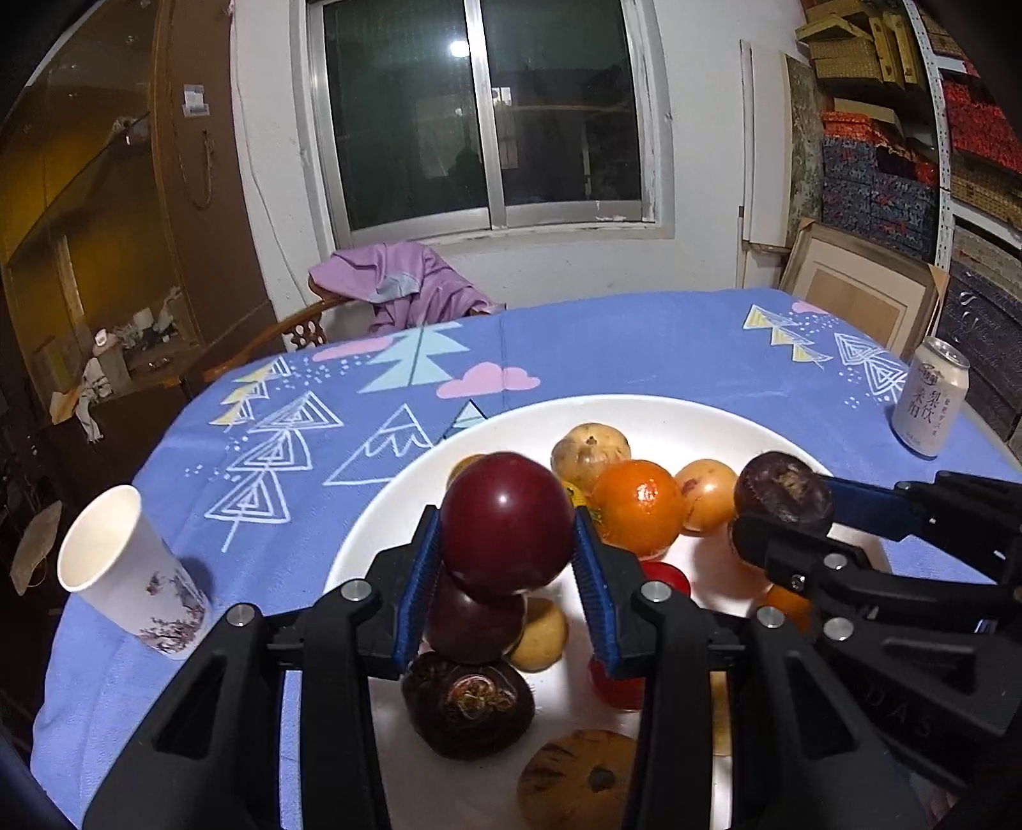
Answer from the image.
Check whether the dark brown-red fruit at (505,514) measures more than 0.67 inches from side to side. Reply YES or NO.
YES
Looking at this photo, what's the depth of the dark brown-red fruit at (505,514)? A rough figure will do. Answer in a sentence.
The distance between the lens and the dark brown-red fruit at (505,514) is 4 inches.
